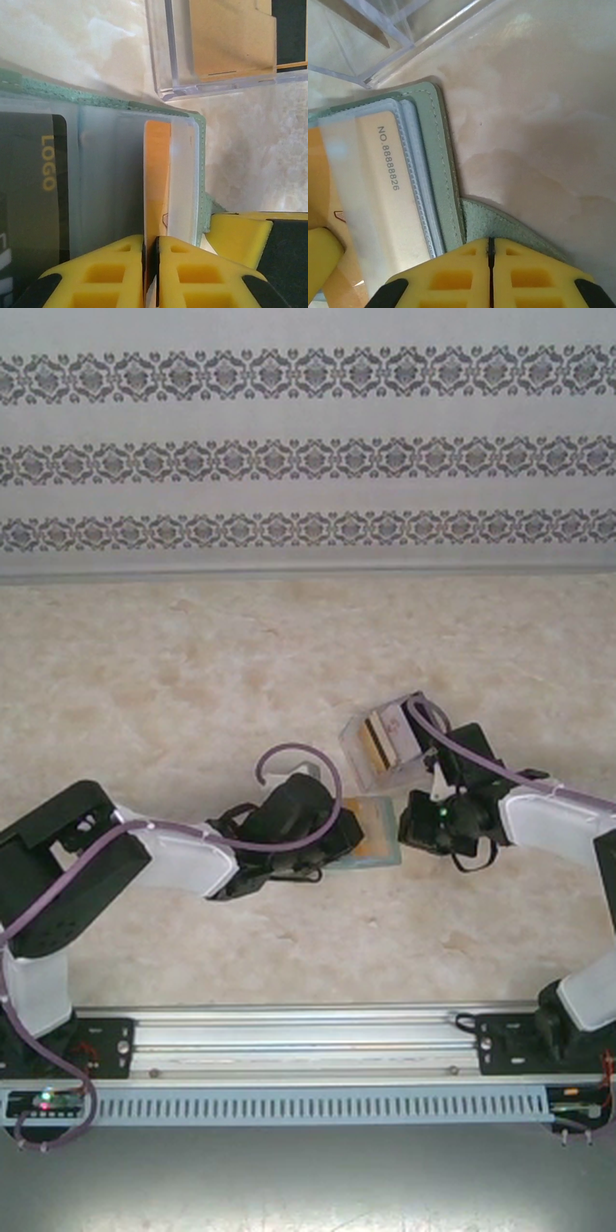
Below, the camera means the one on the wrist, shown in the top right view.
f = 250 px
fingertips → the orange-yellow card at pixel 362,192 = 2.2 inches
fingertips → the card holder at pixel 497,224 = 0.4 inches
